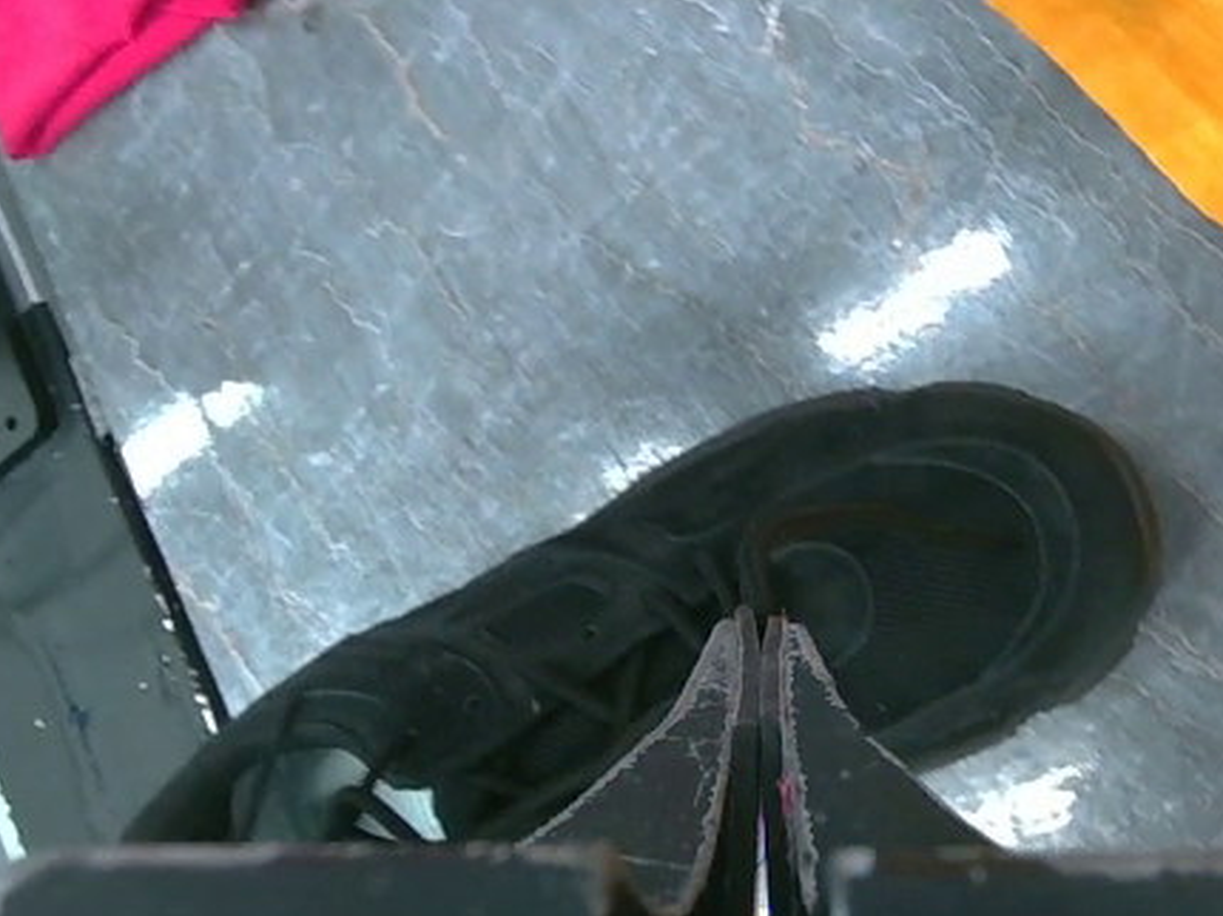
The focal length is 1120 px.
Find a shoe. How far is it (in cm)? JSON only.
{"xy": [959, 536], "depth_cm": 24.4}
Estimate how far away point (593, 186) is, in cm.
34.9
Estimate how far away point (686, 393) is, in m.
0.339
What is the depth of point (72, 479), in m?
0.432
